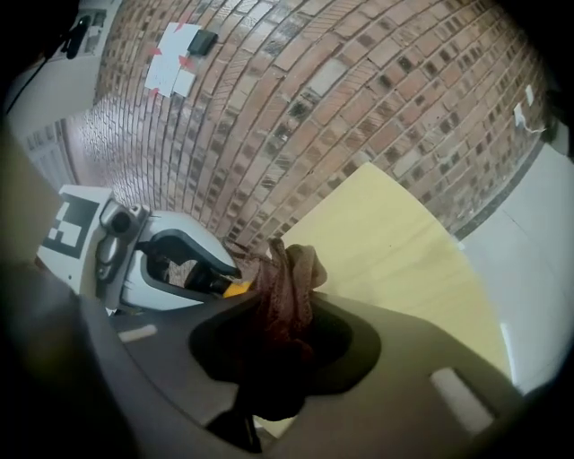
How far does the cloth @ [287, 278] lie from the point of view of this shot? Maybe 3.4 inches.
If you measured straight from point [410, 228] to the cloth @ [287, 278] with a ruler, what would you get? About 7.7 inches apart.
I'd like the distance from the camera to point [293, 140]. Looks like 15.1 inches.
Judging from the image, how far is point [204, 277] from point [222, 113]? Somewhere around 19.7 inches.
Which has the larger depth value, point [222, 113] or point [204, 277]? Point [222, 113].
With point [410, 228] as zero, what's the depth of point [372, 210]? Something like 3.6 inches.
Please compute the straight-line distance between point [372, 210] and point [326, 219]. Straight line: 6.1 inches.
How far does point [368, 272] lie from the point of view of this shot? Maybe 7.2 inches.
